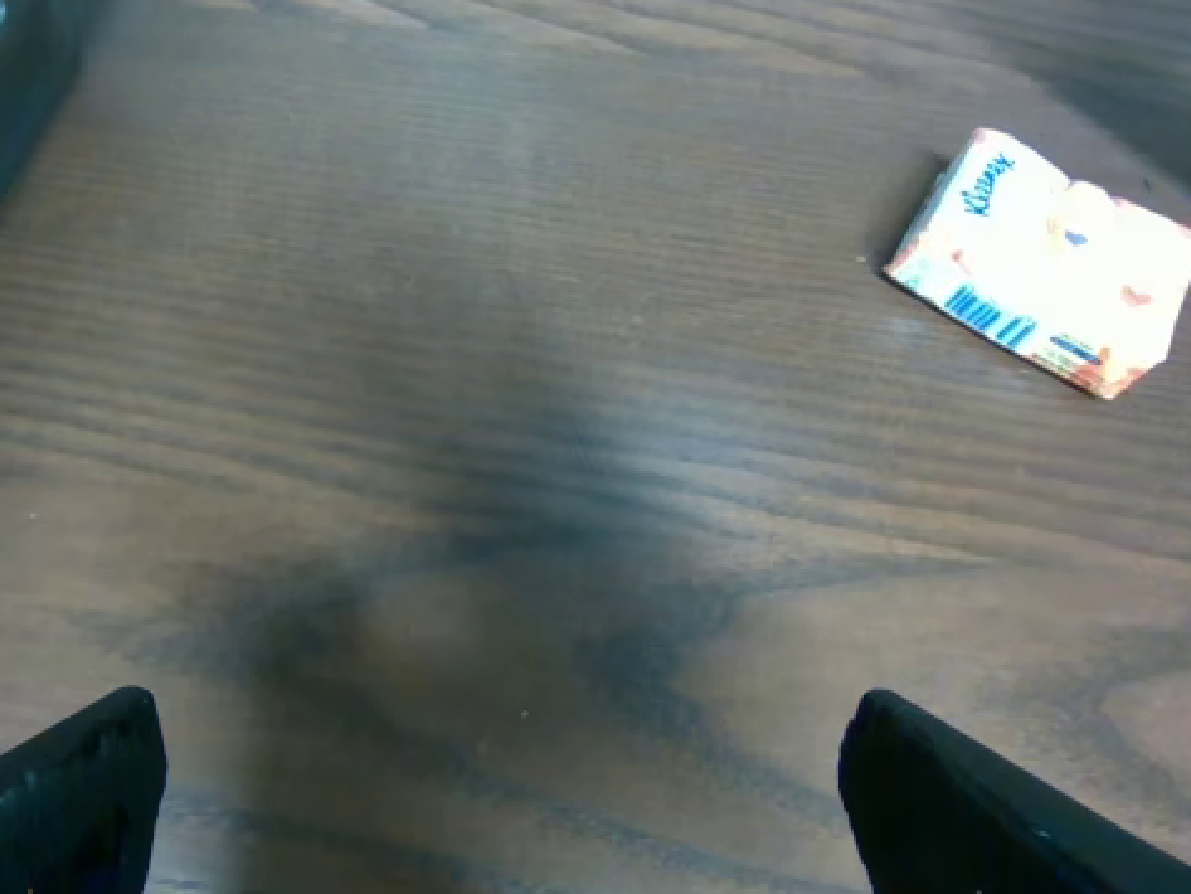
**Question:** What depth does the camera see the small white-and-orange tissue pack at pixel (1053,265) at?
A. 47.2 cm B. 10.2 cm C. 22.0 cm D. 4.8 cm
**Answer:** C. 22.0 cm

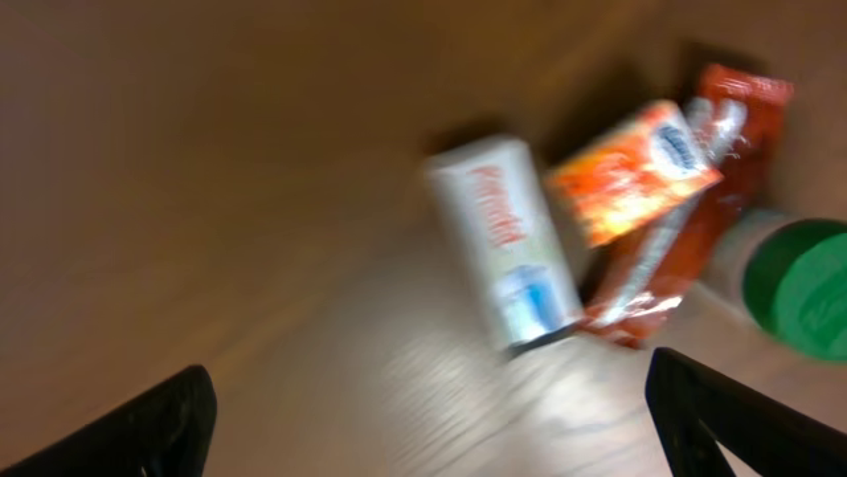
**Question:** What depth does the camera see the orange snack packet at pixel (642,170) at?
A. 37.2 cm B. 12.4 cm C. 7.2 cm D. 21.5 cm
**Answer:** D. 21.5 cm

